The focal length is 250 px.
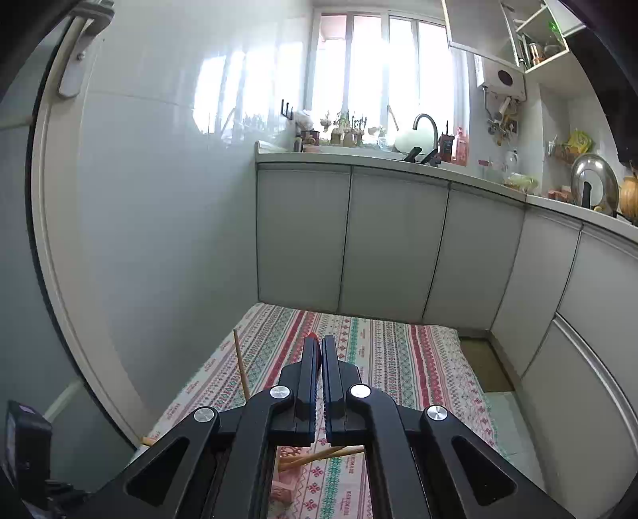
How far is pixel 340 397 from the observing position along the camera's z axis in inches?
3.09

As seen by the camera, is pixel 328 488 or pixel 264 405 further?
pixel 328 488

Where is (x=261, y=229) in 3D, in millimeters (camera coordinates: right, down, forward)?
(-267, -229, 1078)

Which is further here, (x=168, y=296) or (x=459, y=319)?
(x=459, y=319)

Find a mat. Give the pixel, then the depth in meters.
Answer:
(484,367), 0.912 meters

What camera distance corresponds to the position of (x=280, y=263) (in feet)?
3.686

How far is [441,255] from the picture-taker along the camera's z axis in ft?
3.158

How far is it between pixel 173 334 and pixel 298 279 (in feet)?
2.096

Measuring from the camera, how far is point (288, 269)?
112.7 cm

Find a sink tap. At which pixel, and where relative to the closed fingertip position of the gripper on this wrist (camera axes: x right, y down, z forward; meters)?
(435,133), offset (0.644, -0.857, 0.957)

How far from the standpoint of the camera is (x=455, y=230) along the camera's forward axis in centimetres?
90.9

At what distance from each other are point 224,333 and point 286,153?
2.508 feet

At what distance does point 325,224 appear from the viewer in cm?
101.1

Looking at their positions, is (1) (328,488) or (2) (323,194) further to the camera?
(2) (323,194)

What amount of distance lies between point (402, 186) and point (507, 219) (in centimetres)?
51.6

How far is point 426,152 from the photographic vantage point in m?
1.113

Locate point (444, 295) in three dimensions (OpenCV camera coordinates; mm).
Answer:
(569, 70, 1031)

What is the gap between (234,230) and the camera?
893 mm

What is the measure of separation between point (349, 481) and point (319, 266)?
899 millimetres
